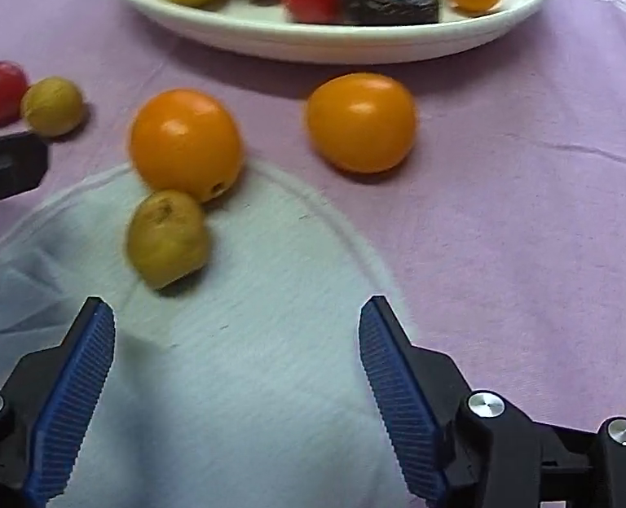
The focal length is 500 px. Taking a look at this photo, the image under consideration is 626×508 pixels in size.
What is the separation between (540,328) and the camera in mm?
146

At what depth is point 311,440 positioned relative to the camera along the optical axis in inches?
5.03

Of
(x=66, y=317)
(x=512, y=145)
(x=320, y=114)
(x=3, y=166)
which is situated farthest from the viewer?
(x=512, y=145)

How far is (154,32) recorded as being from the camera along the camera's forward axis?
0.225 metres

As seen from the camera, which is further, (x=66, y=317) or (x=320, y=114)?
(x=320, y=114)

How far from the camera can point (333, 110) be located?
0.529 feet

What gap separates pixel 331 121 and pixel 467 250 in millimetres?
62

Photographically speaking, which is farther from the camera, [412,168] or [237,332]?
[412,168]

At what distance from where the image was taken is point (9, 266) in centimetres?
15.2

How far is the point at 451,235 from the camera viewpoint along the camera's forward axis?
0.540 ft

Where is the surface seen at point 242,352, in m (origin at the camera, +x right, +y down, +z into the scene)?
(-0.019, 0.028, 0.141)

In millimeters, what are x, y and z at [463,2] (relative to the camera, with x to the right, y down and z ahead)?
(78, -120, 218)

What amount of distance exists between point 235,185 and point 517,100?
0.423 ft

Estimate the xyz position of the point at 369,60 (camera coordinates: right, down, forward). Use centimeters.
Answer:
(2.3, -7.3, 18.2)

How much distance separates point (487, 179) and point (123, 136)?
0.465 ft

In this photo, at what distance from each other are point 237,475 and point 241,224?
8.1 centimetres

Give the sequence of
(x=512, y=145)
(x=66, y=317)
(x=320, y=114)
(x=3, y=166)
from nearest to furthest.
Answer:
(x=3, y=166)
(x=66, y=317)
(x=320, y=114)
(x=512, y=145)

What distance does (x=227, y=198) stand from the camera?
0.560 feet

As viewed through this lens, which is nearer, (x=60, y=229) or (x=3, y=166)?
(x=3, y=166)

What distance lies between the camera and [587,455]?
0.251 feet

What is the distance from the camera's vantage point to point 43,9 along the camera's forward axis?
24.4 centimetres

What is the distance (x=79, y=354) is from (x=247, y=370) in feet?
0.182

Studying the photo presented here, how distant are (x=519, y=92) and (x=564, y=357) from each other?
122mm
